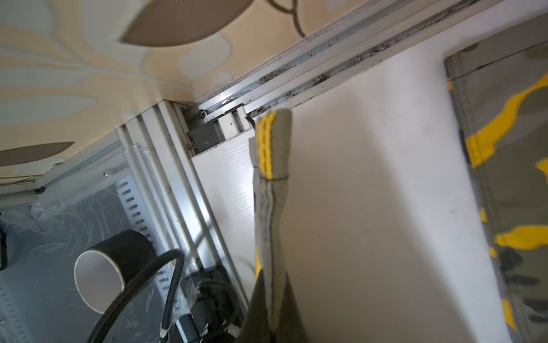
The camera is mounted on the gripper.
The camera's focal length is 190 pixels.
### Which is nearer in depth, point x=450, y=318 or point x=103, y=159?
Point x=450, y=318

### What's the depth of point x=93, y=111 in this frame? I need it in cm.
~21.1 cm

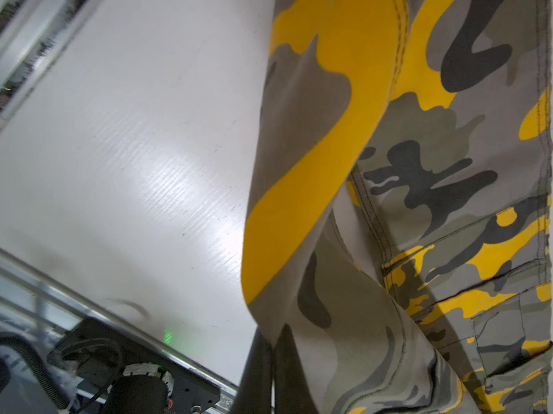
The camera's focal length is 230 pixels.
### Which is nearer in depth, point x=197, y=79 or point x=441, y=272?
Point x=197, y=79

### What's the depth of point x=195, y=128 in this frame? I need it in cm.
~18.3 cm

